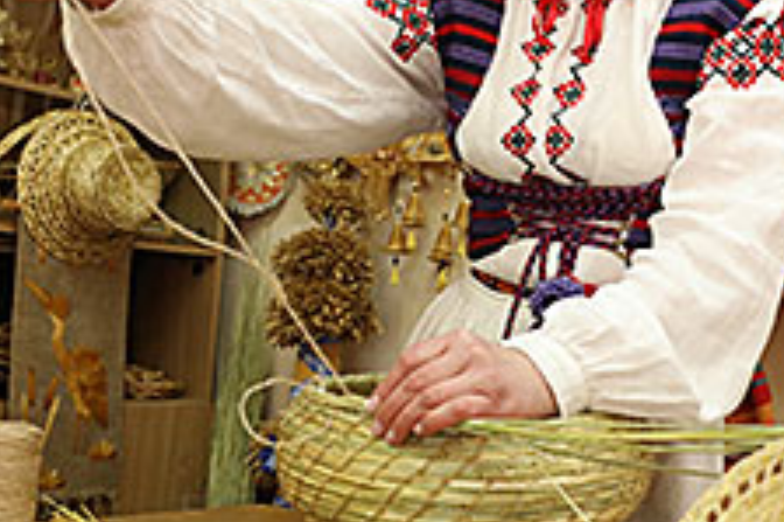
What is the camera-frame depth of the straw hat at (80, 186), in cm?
256.8
